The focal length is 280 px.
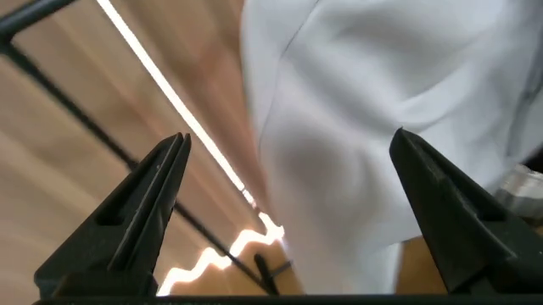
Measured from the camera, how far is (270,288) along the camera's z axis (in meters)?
1.043

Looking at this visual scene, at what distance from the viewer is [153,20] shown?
1.855 ft

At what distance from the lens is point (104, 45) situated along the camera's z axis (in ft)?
1.833

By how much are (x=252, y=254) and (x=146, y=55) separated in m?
0.882

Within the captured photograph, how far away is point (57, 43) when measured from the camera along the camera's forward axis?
1.749 feet

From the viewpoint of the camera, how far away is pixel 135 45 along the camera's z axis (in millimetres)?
580

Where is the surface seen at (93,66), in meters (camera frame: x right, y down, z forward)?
(-0.365, -0.178, 0.574)

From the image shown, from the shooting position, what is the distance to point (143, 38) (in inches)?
22.72

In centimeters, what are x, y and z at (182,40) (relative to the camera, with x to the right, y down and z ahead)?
(-18.9, -24.5, 60.8)

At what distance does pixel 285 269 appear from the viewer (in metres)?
1.088

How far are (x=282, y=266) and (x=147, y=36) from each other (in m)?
0.924

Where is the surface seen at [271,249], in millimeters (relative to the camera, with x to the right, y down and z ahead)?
(13, 411, 1156)

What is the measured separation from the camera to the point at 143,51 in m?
0.593

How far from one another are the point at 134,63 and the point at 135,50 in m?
0.027

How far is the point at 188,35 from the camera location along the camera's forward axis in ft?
1.988
